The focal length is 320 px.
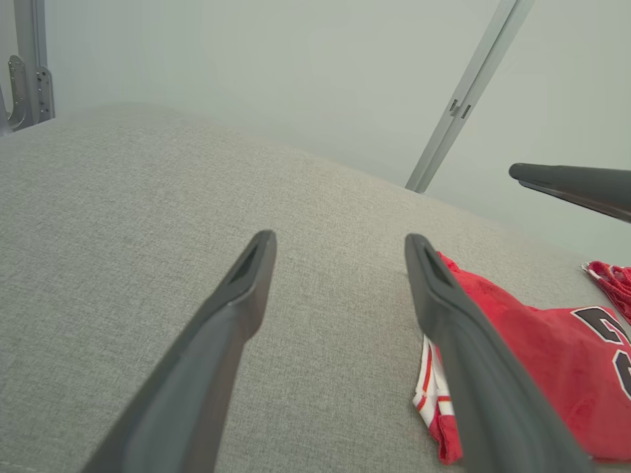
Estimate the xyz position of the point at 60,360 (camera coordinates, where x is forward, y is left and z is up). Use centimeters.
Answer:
(18.6, 14.6, -7.1)

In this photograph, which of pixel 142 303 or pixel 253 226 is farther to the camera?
pixel 253 226

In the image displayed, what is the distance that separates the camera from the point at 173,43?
0.700m

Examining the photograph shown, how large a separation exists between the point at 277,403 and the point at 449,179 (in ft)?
2.595

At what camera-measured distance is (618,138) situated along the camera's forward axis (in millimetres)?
750

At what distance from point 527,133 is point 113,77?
1009 mm

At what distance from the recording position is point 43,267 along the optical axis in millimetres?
220

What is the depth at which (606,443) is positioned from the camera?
0.718ft

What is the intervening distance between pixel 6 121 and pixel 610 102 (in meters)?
1.415

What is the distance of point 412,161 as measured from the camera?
0.812 meters

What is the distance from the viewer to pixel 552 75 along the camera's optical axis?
2.246ft

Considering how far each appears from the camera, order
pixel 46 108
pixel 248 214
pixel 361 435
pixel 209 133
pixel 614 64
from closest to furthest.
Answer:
pixel 361 435 < pixel 248 214 < pixel 209 133 < pixel 614 64 < pixel 46 108

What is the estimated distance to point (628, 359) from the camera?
25.2cm

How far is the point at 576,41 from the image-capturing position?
642mm

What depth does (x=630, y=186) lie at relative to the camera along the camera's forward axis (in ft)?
0.537

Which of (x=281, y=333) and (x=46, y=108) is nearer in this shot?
(x=281, y=333)

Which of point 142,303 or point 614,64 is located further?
point 614,64

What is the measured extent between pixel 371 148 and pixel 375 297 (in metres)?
0.589

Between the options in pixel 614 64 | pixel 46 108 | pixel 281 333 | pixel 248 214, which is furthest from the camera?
pixel 46 108

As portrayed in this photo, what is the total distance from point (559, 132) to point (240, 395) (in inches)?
36.47

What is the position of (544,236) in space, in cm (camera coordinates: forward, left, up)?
(92.0, -68.2, -0.1)

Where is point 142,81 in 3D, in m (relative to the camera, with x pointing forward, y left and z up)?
(0.749, 0.406, 0.367)

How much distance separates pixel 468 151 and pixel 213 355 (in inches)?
34.43
